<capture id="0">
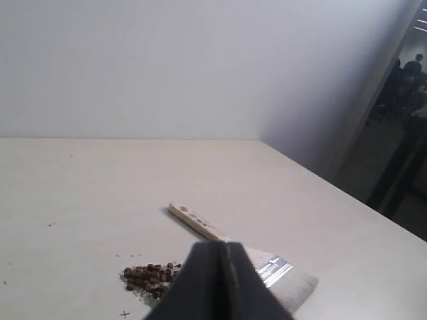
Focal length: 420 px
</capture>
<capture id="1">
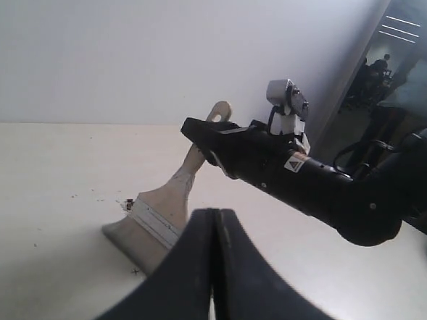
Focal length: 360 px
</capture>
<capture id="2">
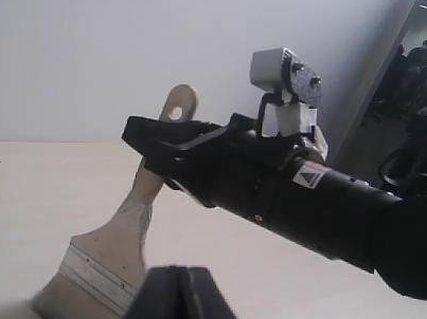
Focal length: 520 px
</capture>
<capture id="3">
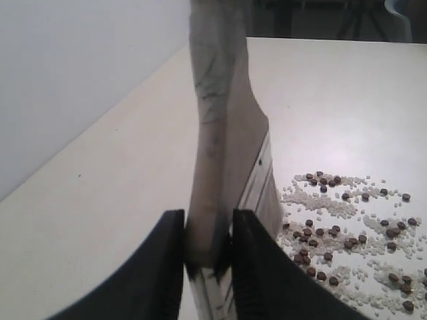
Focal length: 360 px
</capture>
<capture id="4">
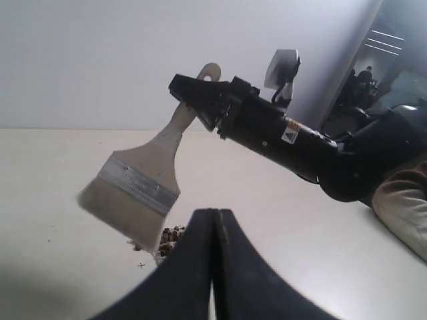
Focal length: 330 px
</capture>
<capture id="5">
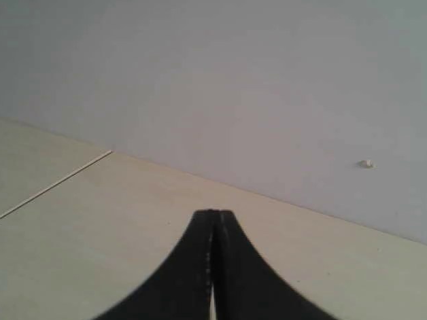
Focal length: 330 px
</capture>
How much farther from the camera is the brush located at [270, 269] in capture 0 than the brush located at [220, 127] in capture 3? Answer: 0.455 m
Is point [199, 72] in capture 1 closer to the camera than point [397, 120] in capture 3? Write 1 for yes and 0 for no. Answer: 0
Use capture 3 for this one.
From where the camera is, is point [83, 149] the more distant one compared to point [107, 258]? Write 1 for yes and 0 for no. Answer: 1
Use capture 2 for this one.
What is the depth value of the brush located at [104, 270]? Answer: 0.417 m
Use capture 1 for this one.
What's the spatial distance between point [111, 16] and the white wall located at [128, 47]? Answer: 0.071 m
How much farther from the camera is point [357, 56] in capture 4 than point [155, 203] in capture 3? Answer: 0.913 m
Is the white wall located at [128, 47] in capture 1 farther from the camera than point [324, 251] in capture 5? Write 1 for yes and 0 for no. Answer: 1
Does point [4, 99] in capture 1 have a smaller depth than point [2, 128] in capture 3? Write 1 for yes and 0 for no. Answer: 0
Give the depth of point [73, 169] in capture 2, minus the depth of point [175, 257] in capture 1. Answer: 0.643 m
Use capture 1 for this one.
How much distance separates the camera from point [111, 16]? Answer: 0.651 m
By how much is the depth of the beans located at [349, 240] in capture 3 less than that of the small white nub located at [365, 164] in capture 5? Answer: 0.224 m
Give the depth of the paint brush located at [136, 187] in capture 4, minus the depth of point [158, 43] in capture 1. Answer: -0.459 m
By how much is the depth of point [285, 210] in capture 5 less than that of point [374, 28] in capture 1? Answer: 0.614 m
